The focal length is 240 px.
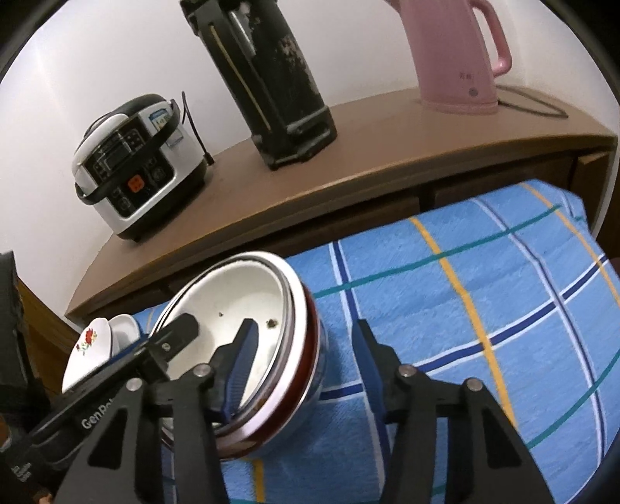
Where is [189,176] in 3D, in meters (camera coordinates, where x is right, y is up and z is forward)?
(-0.169, 0.132, 0.307)

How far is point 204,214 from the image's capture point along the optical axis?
270 mm

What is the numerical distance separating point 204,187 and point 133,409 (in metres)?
0.36

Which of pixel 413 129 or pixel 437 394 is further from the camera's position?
pixel 413 129

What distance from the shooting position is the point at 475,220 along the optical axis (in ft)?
0.55

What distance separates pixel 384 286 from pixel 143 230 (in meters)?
0.34

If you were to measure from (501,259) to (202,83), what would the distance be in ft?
2.05

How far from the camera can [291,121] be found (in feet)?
0.76

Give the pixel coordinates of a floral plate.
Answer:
(83, 349)

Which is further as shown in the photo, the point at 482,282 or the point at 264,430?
the point at 482,282

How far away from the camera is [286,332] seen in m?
0.10

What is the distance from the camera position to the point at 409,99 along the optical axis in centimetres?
34.0

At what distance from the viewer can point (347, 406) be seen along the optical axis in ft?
0.40

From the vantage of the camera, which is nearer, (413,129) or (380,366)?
(380,366)

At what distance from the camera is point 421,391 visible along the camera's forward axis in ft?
0.20

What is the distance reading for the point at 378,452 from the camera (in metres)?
0.10

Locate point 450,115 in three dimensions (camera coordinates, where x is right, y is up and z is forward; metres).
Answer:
(0.210, 0.212, 0.238)

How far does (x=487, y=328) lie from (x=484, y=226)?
9.7 centimetres
